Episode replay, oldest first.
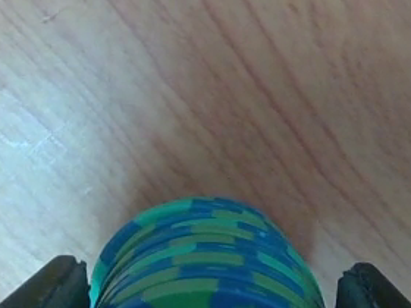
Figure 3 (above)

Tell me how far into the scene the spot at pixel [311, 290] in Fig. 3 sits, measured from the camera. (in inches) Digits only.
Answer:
4
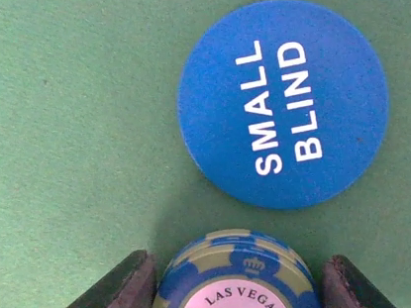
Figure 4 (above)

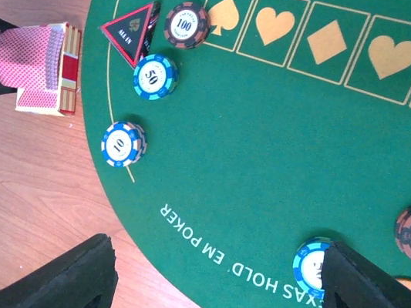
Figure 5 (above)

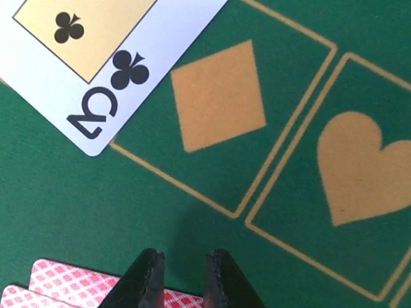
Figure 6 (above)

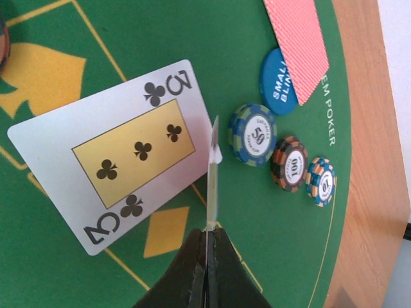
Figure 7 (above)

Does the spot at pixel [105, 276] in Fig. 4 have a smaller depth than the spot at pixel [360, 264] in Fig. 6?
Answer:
yes
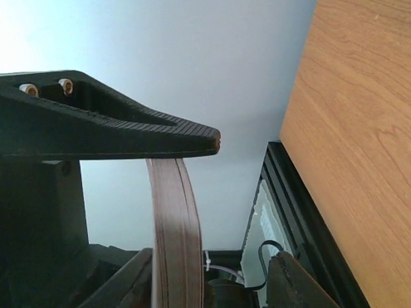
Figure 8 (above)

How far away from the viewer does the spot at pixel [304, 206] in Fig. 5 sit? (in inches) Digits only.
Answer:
9
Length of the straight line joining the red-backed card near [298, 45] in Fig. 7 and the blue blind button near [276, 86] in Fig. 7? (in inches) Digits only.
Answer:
2
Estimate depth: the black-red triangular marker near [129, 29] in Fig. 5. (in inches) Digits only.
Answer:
11
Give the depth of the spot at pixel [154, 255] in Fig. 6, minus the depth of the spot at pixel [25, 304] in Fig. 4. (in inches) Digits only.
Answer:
-1
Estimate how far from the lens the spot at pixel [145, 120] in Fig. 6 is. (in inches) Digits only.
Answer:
4
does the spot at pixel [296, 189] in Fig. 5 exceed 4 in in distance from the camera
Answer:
yes
